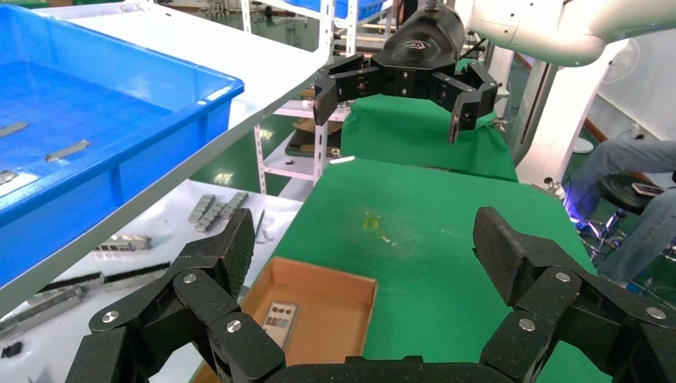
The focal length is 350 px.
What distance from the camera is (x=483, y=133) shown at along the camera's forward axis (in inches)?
53.30

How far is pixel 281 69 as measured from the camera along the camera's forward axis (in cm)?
70.4

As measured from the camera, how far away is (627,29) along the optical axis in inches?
18.34

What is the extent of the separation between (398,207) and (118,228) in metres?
0.599

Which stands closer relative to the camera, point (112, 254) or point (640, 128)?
point (112, 254)

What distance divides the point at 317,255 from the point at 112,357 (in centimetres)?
58.1

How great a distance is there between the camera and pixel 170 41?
69.6cm

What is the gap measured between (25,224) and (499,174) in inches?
56.52

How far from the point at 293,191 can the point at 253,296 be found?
1561mm

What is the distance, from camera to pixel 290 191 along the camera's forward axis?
2.077 m

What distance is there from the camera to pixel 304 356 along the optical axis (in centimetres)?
49.0

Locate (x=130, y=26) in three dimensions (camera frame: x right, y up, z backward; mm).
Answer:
(-429, 349, -708)

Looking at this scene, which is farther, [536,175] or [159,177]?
[536,175]

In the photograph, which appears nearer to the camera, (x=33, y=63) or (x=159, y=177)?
(x=159, y=177)

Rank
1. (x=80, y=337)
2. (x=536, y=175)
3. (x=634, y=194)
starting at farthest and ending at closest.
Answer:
1. (x=536, y=175)
2. (x=634, y=194)
3. (x=80, y=337)

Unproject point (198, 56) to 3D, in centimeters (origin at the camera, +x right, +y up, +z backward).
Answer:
(-27.5, 27.3, -67.4)

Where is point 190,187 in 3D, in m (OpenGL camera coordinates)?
(-0.447, 0.024, -1.047)

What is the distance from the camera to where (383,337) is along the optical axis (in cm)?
52.6

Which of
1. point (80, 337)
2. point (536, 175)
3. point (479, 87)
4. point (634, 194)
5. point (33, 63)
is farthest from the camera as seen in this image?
point (536, 175)

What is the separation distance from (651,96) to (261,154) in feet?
9.511

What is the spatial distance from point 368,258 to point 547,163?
67.36 inches

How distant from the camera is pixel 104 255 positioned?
31.25 inches

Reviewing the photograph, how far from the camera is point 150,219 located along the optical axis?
91.2cm
